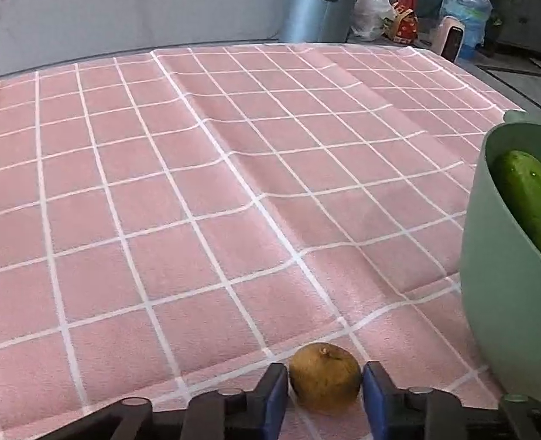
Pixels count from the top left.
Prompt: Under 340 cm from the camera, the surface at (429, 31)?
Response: Yes.

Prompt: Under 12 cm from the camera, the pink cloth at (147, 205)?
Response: No.

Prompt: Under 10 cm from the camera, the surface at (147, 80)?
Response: No.

